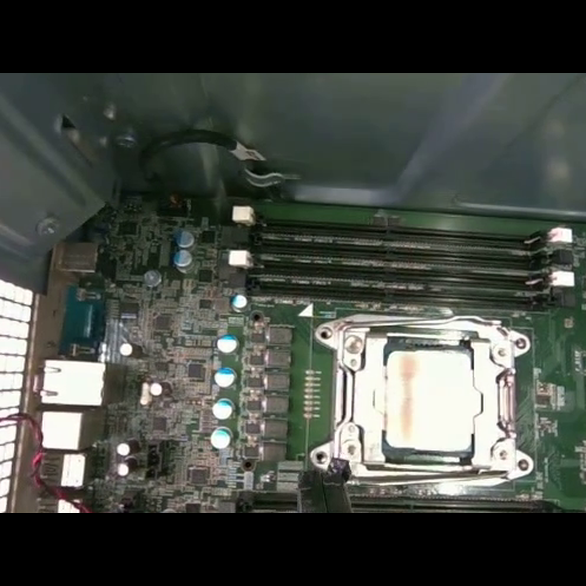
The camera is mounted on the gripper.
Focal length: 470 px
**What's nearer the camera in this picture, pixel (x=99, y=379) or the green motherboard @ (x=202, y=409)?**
pixel (x=99, y=379)

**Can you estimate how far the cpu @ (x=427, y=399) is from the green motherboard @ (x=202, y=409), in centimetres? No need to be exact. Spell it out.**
ten centimetres

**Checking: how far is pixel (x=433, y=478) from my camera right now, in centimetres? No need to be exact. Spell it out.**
twenty-one centimetres

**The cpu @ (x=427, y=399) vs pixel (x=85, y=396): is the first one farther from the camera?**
yep

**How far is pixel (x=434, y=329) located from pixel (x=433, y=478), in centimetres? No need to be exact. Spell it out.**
seven centimetres

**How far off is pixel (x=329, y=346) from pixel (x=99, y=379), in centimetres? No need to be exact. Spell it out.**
ten centimetres

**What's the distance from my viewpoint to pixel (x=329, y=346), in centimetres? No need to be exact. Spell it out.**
twenty-two centimetres

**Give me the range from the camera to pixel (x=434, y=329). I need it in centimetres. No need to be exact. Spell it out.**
twenty-two centimetres

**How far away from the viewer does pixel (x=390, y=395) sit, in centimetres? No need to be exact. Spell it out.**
twenty-one centimetres

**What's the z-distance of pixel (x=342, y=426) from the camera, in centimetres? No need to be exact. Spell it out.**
twenty-one centimetres

